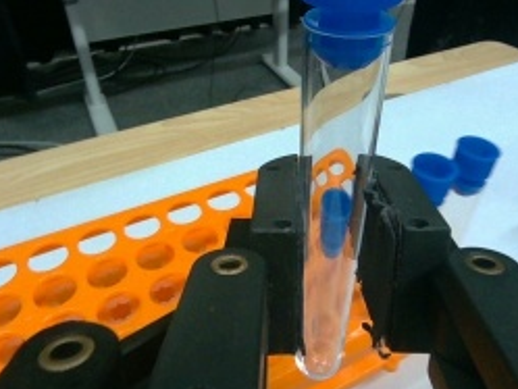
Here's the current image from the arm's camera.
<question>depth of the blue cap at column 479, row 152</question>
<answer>16.8 cm.</answer>
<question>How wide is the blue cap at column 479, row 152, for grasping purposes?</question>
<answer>1.4 cm.</answer>
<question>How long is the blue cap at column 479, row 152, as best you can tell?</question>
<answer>2.2 cm.</answer>
